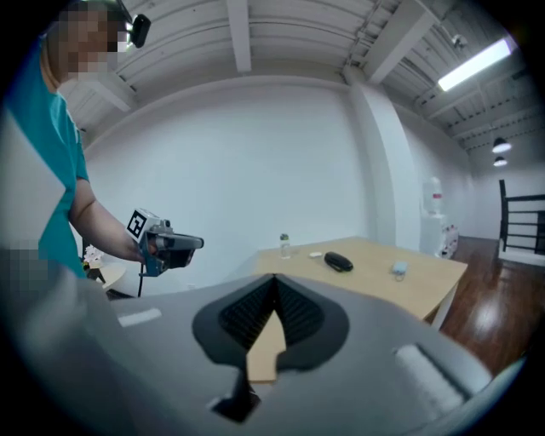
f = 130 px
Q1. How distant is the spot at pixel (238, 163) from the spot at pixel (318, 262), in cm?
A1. 100.7

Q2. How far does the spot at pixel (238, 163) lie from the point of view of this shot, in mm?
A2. 1082

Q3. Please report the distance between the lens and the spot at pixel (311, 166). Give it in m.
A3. 1.122

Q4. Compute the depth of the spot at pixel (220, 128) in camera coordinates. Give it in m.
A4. 1.062

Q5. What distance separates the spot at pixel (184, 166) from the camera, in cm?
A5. 105.3

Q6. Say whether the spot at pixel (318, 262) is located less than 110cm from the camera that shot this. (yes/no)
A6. Yes.

